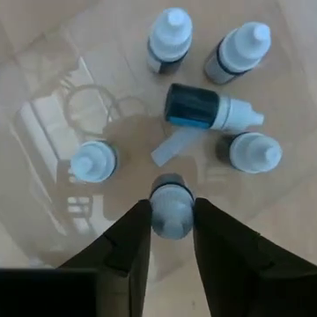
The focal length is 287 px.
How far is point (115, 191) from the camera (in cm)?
16.7
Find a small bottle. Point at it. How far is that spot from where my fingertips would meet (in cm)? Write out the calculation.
Where the fingertips would meet: at (173, 211), depth ≈ 11.0 cm
Small bottle: at (171, 211), depth ≈ 9.5 cm
Forward = object depth − fingertip depth = 9.5 − 11.0 = -1.5 cm
Right of the fingertips ≈ -0.2 cm
Down from the fingertips ≈ -0.3 cm
Straight-line distance = √(forward² + right² + down²) = √((-1.5)² + (-0.2)² + (-0.3)²) = 1.5 cm
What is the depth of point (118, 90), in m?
0.165
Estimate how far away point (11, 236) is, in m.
0.165
